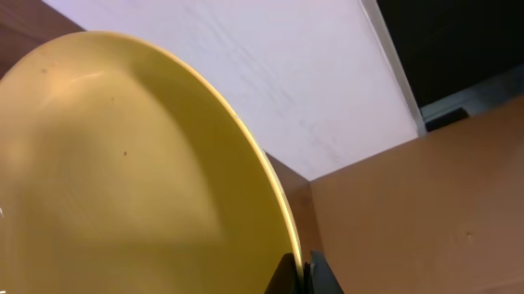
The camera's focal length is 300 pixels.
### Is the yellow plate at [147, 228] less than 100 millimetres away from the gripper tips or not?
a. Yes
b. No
a

